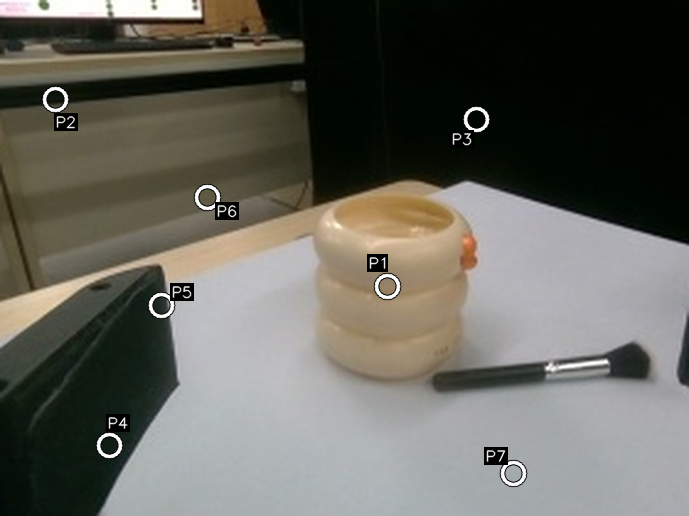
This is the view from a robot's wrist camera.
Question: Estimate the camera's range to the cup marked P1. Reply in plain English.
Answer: From where the picture was taken, the cup marked P1 is about 314 millimeters away.

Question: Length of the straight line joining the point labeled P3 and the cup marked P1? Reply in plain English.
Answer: Between the point labeled P3 and the cup marked P1, the distance is 1012 millimeters.

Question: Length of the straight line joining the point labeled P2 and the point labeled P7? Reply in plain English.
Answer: Measured point to point, the point labeled P2 and the point labeled P7 are 1052 millimeters apart.

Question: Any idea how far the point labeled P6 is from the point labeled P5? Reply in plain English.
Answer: The distance separating the point labeled P6 and the point labeled P5 is roughly 1728 millimeters.

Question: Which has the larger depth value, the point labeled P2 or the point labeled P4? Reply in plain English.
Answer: Of the point labeled P2 and the point labeled P4, the one sitting further away is the point labeled P2.

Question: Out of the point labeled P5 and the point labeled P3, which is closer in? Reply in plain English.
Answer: In this photo, of the point labeled P5 and the point labeled P3, the one closer to the camera is the point labeled P5.

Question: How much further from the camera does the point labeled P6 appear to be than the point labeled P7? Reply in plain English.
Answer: Relative to the camera, the point labeled P6 is deeper than the point labeled P7 by 1475 millimeters.

